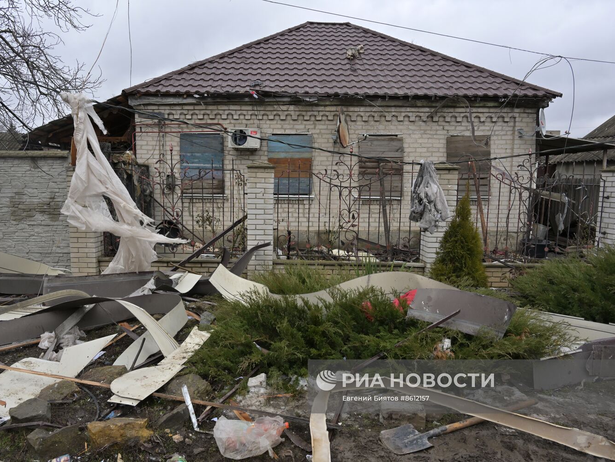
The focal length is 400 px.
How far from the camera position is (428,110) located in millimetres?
9071

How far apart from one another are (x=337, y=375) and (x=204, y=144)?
7307mm

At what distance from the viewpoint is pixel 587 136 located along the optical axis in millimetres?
22044

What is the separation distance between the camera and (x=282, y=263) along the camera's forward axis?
240 inches

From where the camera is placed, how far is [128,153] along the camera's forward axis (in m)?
7.01

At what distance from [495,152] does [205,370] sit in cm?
829

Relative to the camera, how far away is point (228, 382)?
3.29 m

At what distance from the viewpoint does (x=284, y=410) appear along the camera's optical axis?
9.76 feet

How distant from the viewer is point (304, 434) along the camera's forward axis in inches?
108

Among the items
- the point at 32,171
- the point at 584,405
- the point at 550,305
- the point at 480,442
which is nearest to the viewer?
the point at 480,442

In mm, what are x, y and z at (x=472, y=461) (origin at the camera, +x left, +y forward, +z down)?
(-1018, 2477, 1421)

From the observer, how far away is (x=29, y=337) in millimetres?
4183

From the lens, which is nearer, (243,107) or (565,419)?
(565,419)

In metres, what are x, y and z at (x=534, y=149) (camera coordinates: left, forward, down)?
(-5.20, 9.18, -1.86)

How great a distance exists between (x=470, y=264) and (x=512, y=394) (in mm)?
2340

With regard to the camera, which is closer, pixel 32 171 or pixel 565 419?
pixel 565 419

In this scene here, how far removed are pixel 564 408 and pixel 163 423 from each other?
2.97 meters

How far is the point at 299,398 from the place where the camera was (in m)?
3.13

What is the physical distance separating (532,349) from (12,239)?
8073mm

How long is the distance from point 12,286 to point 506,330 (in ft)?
19.4

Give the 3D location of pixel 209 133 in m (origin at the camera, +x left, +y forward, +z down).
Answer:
(2.20, 9.02, -2.19)

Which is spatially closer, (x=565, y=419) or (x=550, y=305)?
(x=565, y=419)

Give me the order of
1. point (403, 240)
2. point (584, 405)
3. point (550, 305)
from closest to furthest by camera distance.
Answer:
point (584, 405), point (550, 305), point (403, 240)
